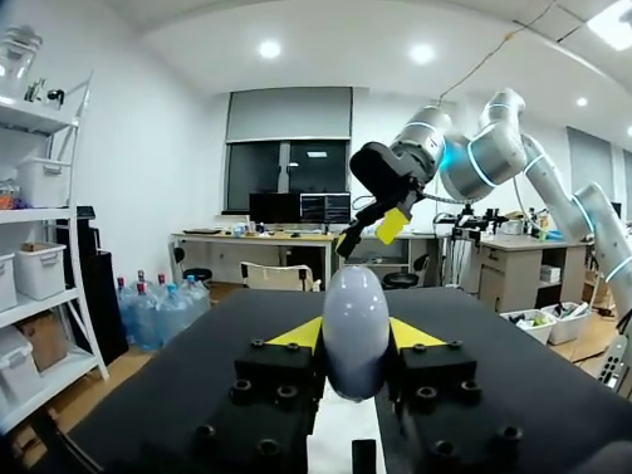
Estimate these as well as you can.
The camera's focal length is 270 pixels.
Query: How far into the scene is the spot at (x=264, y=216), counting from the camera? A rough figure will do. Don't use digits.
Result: Two hundred eighty-four centimetres
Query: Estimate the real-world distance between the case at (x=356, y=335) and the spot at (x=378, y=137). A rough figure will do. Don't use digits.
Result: Three hundred nine centimetres
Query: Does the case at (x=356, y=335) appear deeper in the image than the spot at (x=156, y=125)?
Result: No
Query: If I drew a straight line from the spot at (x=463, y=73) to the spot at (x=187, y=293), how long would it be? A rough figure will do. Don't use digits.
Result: Three hundred twenty-two centimetres
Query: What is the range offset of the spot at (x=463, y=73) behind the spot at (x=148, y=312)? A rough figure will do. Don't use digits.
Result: Fifty-eight centimetres
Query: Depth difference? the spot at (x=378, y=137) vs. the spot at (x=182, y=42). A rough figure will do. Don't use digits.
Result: One hundred twenty-one centimetres
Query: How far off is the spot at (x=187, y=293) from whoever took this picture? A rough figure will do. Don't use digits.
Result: One hundred seventy centimetres
